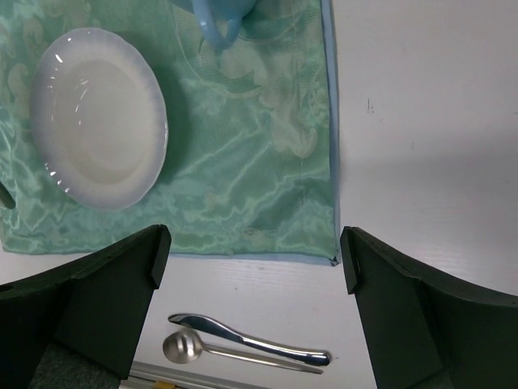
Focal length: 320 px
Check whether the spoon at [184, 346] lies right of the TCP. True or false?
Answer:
False
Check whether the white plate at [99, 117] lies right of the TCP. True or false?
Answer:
False
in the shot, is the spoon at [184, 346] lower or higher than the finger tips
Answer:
The spoon at [184, 346] is lower in the shot.
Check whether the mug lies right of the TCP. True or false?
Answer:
False
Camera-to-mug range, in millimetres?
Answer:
That's 286 millimeters.
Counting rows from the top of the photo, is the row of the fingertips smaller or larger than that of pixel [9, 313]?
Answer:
The row number is smaller for the fingertips.
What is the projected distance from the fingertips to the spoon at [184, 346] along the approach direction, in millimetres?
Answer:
Close to 33 millimeters.
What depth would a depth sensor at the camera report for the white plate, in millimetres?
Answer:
That's 398 millimeters.
